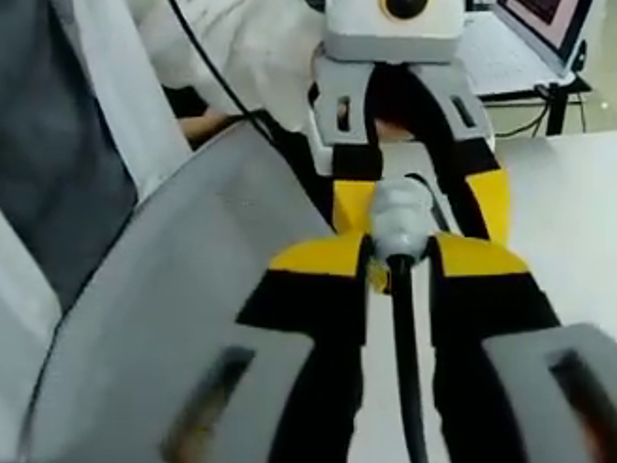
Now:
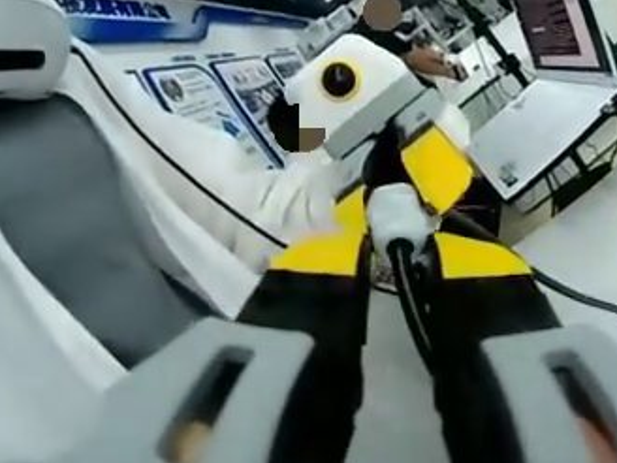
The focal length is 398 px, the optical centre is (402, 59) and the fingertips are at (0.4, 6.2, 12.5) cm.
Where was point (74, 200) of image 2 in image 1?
out of view
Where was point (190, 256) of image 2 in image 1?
[88, 8]
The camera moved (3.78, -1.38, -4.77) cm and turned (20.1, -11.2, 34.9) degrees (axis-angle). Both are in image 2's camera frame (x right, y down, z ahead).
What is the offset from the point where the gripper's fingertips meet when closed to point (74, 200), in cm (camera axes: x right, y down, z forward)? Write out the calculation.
In image 1: out of view, so can't triangulate
Depth by eye ≈ 20.2 cm
Right of the camera ≈ -23.9 cm
Down from the camera ≈ 10.3 cm
Offset = (right, down, depth) − fingertips = (-23.9, 10.3, 20.2) − (0.4, 6.2, 12.5) = (-24.3, 4.1, 7.7) cm
Is that point where the fingertips would close? no
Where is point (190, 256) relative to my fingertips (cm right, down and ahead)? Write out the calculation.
In image 1: (88, 8)
Lens distortion: too large to triangulate
Depth by eye ≈ 26.9 cm
Right of the camera ≈ -17.7 cm
Down from the camera ≈ 16.5 cm
Offset = (right, down, depth) − fingertips = (-17.7, 16.5, 26.9) − (0.4, 6.2, 12.5) = (-18.1, 10.3, 14.4) cm
Is that point where the fingertips would close? no
